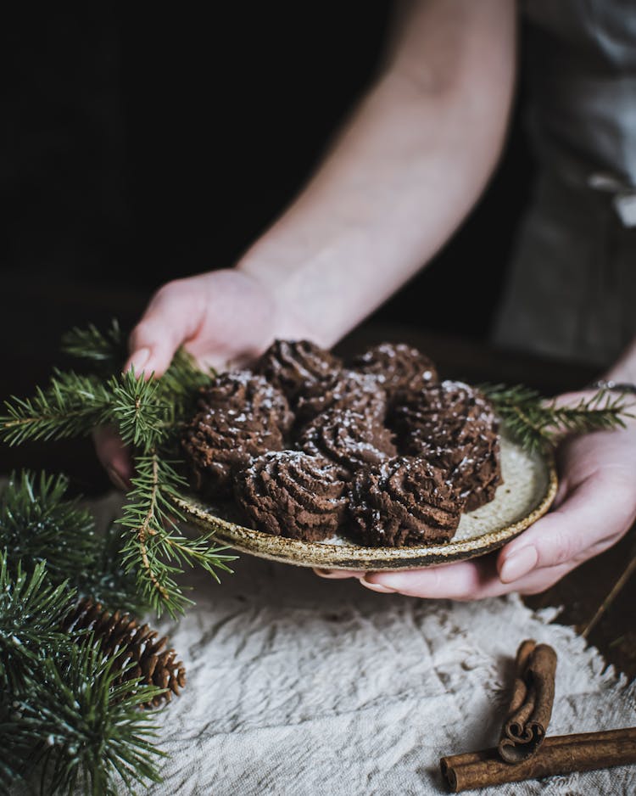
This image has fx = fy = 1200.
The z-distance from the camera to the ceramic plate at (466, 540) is 61.4 centimetres.
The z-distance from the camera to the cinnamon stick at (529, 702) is 61.9 centimetres.
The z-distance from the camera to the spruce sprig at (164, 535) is 59.2 centimetres.
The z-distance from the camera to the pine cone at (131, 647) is 61.3 centimetres.
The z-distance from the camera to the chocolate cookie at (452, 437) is 66.1 centimetres.
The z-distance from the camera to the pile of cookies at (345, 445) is 64.9 centimetres.
